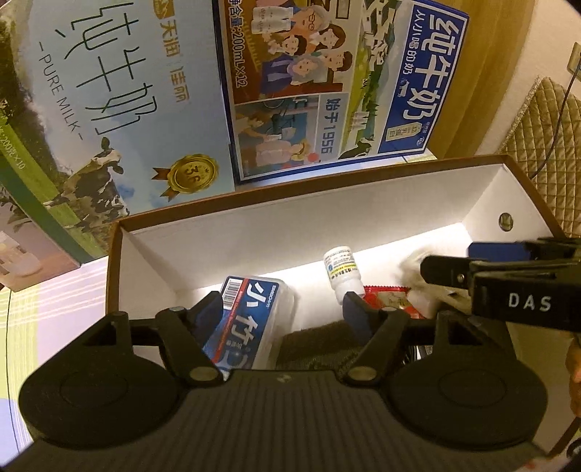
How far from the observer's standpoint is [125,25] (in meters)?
0.103

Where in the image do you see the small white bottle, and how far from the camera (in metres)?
[342,268], 0.229 metres

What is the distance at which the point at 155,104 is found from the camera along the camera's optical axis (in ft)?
0.521

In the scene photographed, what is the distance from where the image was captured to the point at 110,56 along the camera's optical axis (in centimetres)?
11.5

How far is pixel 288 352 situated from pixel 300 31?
0.261 meters

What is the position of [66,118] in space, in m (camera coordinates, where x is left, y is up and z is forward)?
(0.148, 0.077, 0.128)

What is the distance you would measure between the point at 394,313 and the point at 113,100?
20.2 centimetres

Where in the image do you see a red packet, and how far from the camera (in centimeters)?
(384, 296), 21.0 centimeters

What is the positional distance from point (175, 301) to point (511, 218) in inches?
13.44

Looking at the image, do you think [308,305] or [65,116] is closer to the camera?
[65,116]

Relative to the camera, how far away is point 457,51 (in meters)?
0.219

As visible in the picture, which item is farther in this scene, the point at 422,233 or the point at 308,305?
the point at 422,233

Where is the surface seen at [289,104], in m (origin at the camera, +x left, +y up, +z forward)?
(-0.007, 0.123, 0.246)

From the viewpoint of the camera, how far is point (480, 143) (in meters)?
0.643

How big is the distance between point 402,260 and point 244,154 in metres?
0.200

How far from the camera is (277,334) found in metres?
0.190

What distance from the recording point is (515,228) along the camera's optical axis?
7.89 inches

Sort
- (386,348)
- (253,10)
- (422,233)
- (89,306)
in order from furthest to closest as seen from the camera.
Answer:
(422,233) → (89,306) → (253,10) → (386,348)

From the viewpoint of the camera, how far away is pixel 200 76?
0.158m

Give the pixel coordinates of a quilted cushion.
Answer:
(545, 145)
